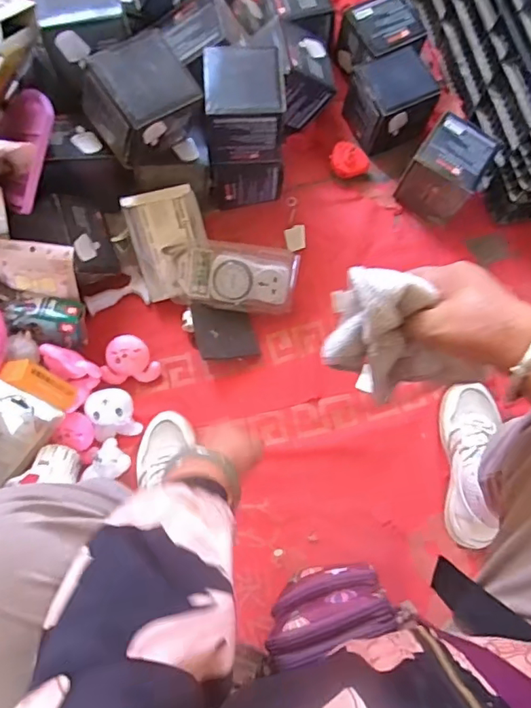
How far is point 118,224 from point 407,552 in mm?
690

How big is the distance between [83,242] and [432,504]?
659mm

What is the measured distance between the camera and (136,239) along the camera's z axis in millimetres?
819

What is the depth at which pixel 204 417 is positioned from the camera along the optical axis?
833mm

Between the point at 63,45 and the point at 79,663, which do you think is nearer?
the point at 79,663

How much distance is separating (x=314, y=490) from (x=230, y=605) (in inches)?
18.23

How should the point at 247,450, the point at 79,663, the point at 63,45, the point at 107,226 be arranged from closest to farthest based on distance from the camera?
the point at 79,663, the point at 247,450, the point at 63,45, the point at 107,226

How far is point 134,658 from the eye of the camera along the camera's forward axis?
0.865 ft

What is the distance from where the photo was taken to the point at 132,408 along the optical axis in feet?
2.577

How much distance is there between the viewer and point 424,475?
2.630ft

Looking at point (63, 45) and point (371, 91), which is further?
point (371, 91)

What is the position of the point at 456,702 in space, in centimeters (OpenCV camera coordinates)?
(8.9, 16.3, 24.0)

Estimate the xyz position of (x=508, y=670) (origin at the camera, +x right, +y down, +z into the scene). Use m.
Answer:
(0.130, 0.169, 0.275)

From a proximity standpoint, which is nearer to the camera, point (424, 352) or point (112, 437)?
point (424, 352)

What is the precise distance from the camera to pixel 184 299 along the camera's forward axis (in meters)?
0.840

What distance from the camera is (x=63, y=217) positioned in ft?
2.421

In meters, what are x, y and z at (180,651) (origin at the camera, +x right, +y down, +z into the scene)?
(-0.047, 0.162, 0.282)

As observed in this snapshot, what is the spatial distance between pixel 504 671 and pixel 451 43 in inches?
41.01

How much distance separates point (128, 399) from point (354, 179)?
1.893 ft

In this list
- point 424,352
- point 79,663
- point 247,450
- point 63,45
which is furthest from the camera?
point 63,45

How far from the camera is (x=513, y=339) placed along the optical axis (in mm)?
330

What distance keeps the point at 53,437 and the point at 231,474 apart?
0.400m

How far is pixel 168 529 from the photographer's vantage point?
14.26 inches
